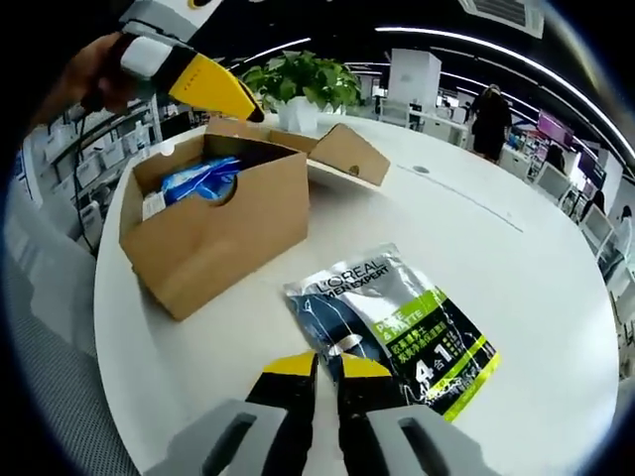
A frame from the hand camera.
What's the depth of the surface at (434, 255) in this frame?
Somewhere near 8.1 inches.

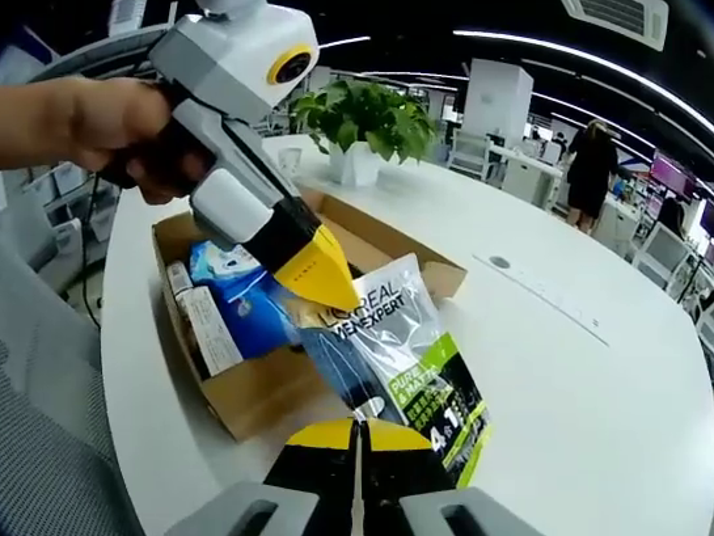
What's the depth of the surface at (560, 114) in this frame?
Somewhere near 171.7 inches.

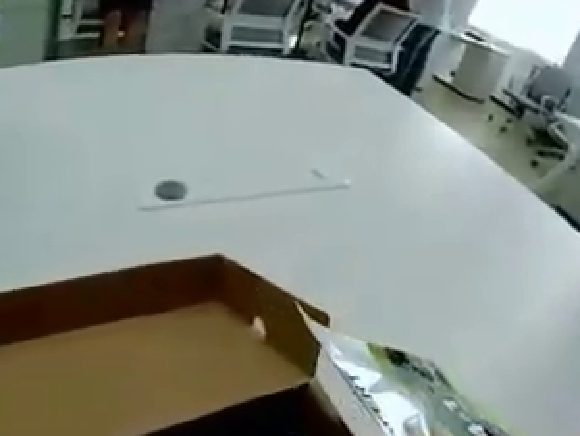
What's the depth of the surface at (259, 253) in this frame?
Somewhere near 17.1 inches.

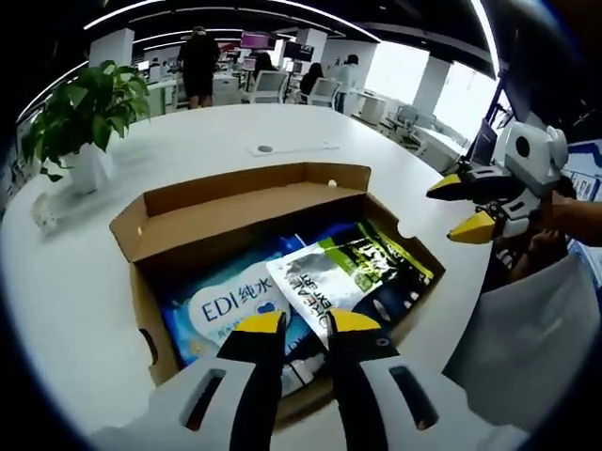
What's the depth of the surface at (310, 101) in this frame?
Somewhere near 101.2 inches.

